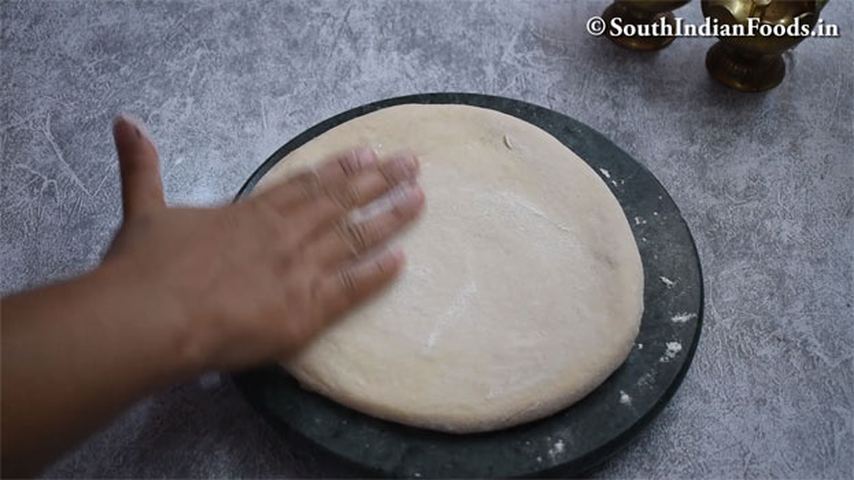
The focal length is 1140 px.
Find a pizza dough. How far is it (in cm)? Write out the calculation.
Pixel: (481, 277)
Endpoints: (443, 428), (522, 121)
Size in pixels = √((522 - 443)² + (428 - 121)²) = 317 px
Real size ≈ 20.0 cm
Depth = focal length × real size / size in pixels = 1140 × 20.0 / 317 = 71.9 cm
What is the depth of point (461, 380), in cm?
68.4
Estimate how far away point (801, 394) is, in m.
0.772
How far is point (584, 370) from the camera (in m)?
0.690
